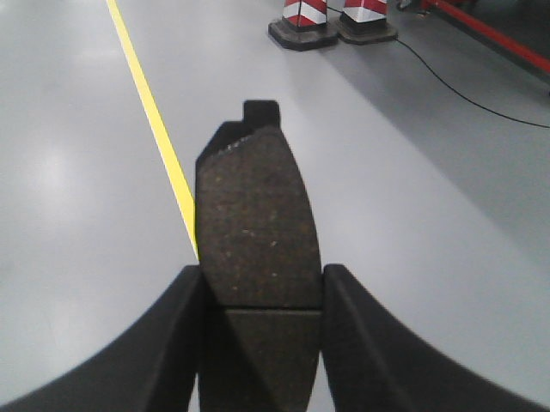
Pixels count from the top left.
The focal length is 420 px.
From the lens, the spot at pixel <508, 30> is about 2.64 m away.
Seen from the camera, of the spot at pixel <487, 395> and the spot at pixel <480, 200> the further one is the spot at pixel <480, 200>.
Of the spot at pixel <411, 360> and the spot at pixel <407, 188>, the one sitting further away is the spot at pixel <407, 188>.
